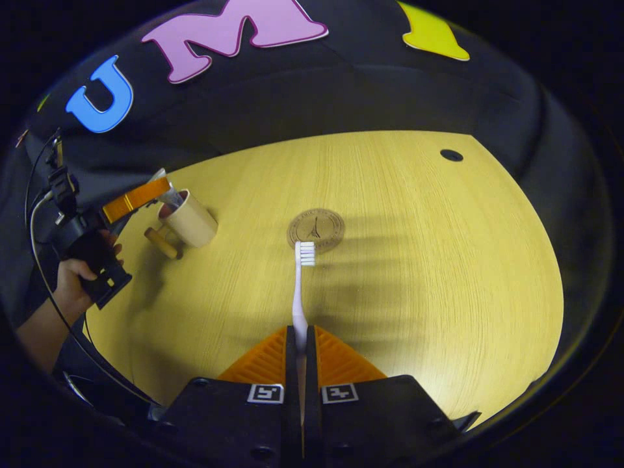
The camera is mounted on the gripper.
the spot at 348,290–the spot at 219,184 distance (cm) = 45
camera-to-spot at 225,274 distance (cm) = 32
nearer item, the spot at 219,184 vs the spot at 291,376 = spot at 291,376
the spot at 151,339 distance from lens (cm) = 26
camera depth of the spot at 357,212 (cm) = 34
the spot at 348,290 depth estimate (cm) = 26
camera depth of the spot at 231,381 (cm) = 7
est. distance the spot at 291,376 to the spot at 357,212 (cm) = 30
